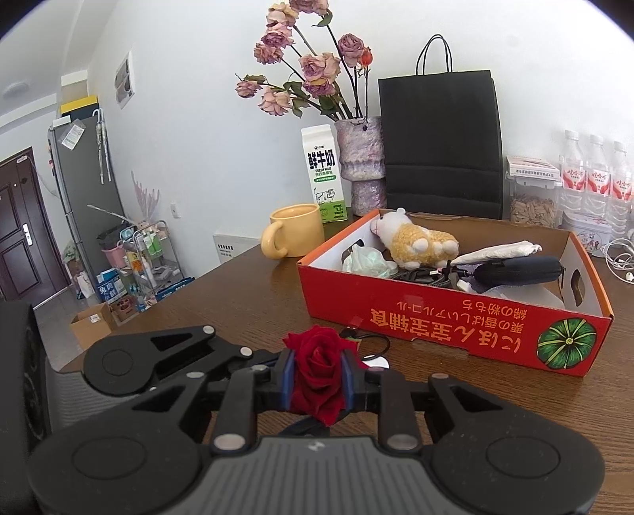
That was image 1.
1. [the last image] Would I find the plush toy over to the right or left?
right
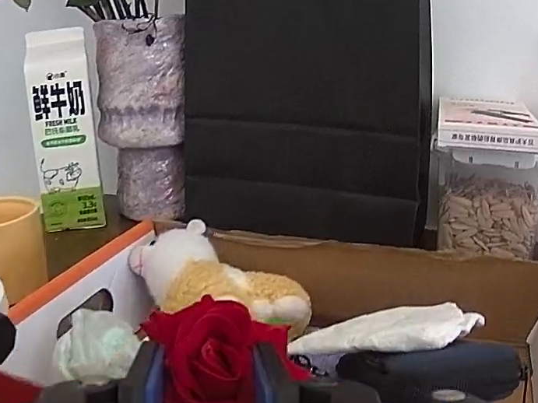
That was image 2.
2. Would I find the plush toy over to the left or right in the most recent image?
left
